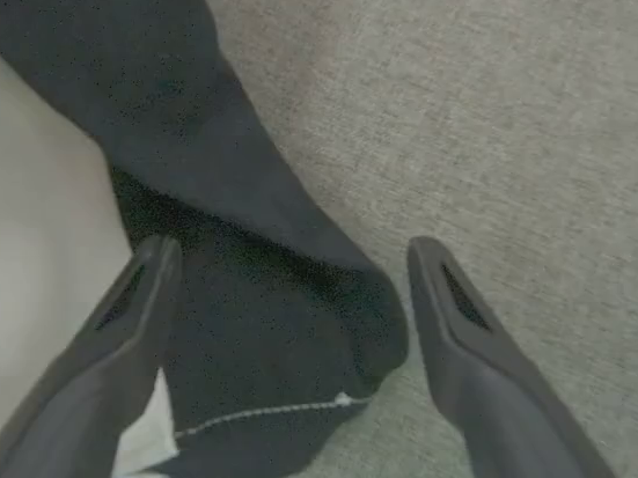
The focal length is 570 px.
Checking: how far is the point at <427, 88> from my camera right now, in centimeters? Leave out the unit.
16.0
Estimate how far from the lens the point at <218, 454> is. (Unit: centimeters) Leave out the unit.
14.8
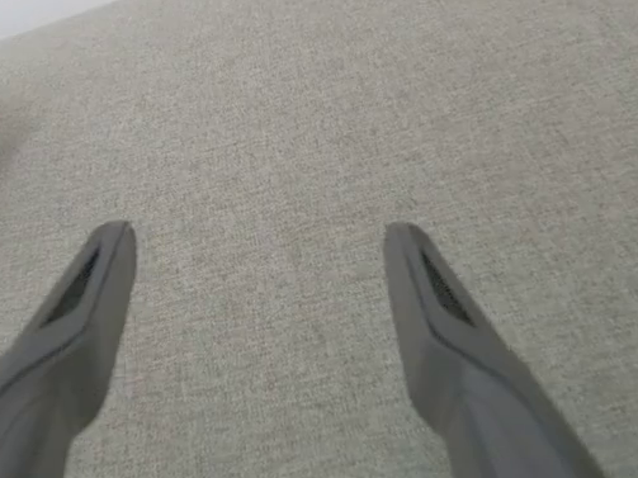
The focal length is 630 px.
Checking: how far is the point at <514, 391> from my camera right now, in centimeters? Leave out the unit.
7.7
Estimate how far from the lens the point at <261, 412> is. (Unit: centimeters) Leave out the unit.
17.9
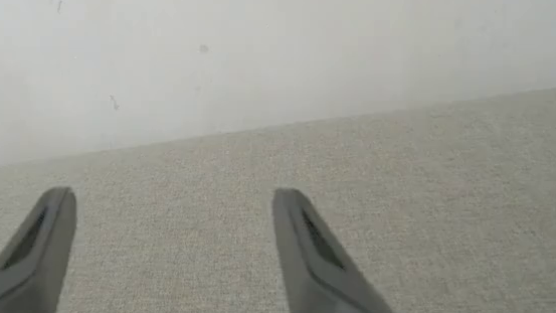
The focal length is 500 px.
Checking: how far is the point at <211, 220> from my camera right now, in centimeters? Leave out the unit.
31.8
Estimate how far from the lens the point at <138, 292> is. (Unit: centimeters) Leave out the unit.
26.6
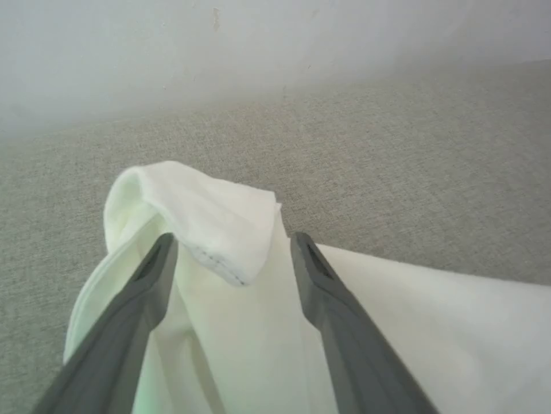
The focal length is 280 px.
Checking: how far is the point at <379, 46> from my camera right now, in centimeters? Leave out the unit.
33.7
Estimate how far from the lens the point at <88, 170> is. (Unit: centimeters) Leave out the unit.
15.9
